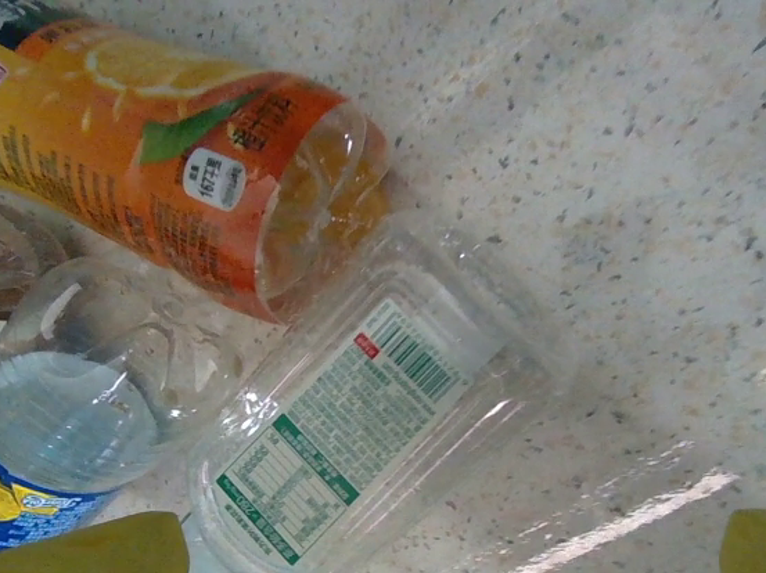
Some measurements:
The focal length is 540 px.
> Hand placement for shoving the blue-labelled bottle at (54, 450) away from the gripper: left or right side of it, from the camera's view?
Right
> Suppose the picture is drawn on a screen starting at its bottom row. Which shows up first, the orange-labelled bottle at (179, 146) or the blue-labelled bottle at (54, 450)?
The blue-labelled bottle
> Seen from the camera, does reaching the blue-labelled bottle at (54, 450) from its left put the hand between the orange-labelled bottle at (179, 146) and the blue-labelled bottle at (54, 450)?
No
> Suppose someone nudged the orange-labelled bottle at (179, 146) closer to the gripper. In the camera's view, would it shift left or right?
Right
